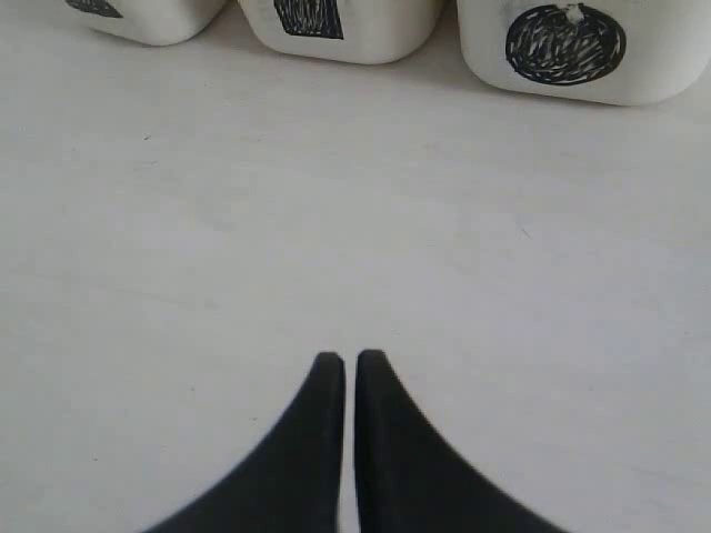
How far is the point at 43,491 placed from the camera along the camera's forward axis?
1.026 feet

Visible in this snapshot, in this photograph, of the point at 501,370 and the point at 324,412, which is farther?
the point at 501,370

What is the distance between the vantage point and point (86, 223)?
409mm

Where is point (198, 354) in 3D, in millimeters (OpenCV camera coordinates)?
(-95, 68, 337)

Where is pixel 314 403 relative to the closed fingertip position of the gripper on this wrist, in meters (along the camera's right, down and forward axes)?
(-0.006, -0.005, -0.028)

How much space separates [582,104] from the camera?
37.8cm

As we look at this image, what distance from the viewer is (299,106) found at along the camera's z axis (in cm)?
43.0

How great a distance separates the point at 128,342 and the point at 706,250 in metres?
0.349

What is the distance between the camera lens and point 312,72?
446mm

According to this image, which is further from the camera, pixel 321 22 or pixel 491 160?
pixel 321 22

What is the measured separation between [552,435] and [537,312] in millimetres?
67

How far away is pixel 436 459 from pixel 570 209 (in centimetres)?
29.5

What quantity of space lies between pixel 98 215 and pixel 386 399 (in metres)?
0.375

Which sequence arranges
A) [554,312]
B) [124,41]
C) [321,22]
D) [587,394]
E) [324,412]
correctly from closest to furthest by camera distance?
[324,412]
[587,394]
[554,312]
[321,22]
[124,41]

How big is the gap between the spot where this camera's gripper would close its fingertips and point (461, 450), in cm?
18.6

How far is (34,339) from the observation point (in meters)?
0.366

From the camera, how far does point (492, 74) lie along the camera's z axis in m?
0.386

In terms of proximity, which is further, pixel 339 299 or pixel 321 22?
pixel 321 22

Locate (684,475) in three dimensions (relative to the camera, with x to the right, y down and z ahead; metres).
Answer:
(0.155, 0.109, 0.258)

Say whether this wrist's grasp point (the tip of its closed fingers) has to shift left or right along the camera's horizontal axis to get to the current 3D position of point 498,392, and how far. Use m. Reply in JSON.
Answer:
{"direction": "right", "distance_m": 0.078}

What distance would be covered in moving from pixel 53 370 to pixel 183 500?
0.418 ft

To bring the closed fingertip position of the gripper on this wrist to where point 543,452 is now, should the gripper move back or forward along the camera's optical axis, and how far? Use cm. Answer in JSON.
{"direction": "forward", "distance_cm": 15.4}

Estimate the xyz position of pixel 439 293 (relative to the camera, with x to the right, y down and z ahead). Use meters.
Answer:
(0.051, 0.030, 0.327)

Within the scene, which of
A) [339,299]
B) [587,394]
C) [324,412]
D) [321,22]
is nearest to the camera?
[324,412]

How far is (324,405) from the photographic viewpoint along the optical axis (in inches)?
3.59

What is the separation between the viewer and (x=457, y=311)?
0.320 meters

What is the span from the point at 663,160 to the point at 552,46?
0.327 ft
